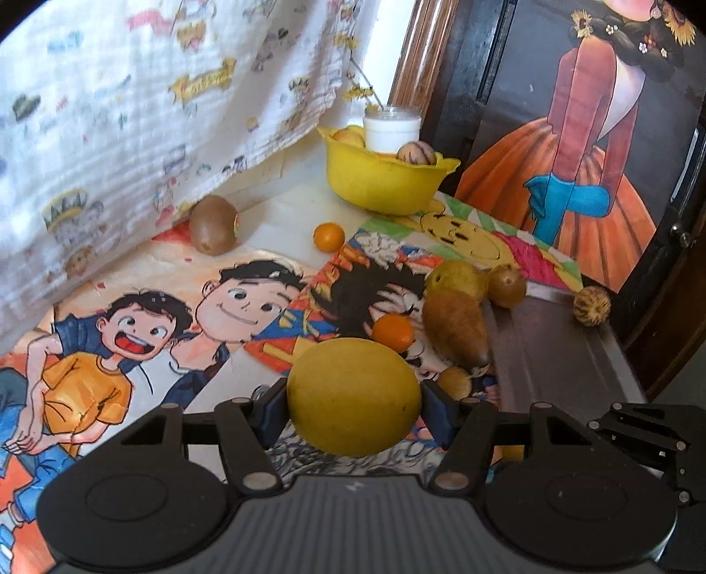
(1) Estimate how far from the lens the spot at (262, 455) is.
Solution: About 6.7 cm
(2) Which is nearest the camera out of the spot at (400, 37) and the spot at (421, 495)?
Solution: The spot at (421, 495)
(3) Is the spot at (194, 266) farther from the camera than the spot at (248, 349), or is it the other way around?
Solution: The spot at (194, 266)
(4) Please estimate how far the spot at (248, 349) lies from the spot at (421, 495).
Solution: About 19.0 cm
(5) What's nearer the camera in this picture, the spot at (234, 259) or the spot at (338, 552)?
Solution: The spot at (338, 552)
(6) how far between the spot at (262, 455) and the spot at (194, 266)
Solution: About 26.8 cm
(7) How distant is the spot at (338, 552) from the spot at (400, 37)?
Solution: About 67.3 cm
